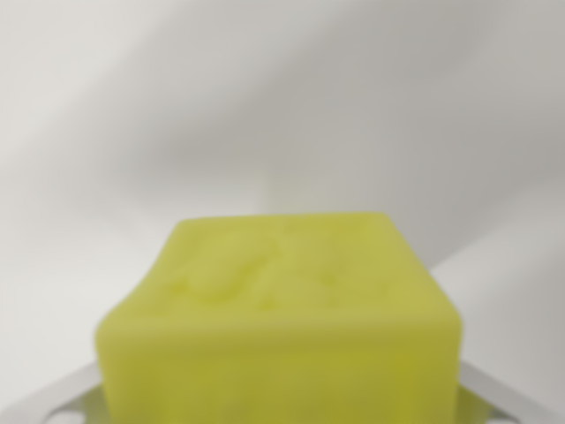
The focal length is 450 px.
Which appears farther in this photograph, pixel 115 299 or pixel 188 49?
pixel 115 299

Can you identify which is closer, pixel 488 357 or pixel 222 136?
pixel 222 136

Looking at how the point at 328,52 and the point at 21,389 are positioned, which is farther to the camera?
the point at 21,389

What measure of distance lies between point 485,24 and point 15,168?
0.159 meters

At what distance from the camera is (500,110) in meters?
0.145

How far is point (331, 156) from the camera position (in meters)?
0.150

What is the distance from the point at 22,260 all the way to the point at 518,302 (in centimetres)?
18.1

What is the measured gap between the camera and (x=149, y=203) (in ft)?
0.510

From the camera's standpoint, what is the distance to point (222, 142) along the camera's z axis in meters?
0.149

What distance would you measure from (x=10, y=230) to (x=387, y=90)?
5.45 inches

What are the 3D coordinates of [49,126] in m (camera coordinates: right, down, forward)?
(-0.079, -0.028, 0.148)

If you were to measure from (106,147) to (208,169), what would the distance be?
0.034 meters

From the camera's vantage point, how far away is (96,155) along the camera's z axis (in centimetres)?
15.1

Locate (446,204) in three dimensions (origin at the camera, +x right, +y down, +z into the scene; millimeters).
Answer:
(54, -3, 155)

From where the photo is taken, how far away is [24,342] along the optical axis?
0.566 ft

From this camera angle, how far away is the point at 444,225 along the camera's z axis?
6.17 inches

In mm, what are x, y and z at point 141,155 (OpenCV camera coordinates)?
(-50, -19, 150)

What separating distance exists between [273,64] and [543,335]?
0.140 metres

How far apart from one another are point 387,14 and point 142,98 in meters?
0.081

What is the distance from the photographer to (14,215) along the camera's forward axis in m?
0.157

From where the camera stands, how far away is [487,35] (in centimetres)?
13.8
